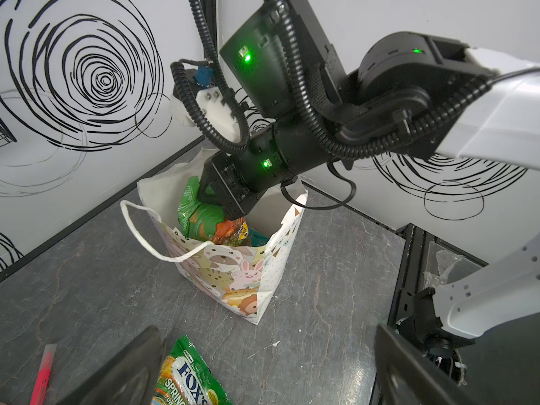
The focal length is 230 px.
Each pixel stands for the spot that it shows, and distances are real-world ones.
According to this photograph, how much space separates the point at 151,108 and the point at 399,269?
767 mm

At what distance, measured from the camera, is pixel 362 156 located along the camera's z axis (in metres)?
0.165

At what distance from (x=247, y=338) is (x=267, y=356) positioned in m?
0.048

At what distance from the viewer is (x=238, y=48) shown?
0.162 metres

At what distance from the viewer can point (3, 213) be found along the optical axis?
44.5 cm

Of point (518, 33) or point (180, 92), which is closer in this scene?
point (180, 92)

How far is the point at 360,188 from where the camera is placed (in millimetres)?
691

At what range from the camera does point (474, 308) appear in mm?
312

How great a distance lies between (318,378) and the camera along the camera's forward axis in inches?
16.29

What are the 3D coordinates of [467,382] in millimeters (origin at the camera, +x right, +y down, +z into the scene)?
(386, 329, 438)

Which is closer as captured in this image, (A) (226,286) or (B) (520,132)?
(B) (520,132)

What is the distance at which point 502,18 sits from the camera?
1.215 feet

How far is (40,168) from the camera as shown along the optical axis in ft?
1.528

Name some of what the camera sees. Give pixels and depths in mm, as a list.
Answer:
- grey tabletop (350, 365): 434 mm
- paper bag (227, 276): 317 mm

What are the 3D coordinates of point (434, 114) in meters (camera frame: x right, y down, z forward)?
(0.101, -0.051, 0.140)

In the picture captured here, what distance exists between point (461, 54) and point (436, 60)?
3.6cm

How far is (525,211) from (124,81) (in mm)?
952

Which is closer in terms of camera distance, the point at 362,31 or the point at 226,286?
the point at 226,286
